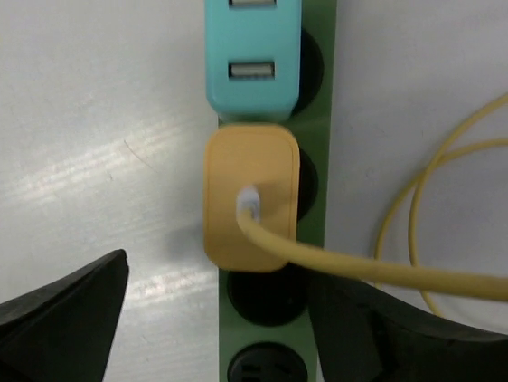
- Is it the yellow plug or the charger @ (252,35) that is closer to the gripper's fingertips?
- The yellow plug
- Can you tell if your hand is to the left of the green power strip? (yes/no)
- Yes
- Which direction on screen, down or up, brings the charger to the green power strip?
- Down
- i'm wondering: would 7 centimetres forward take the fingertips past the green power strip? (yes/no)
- Yes
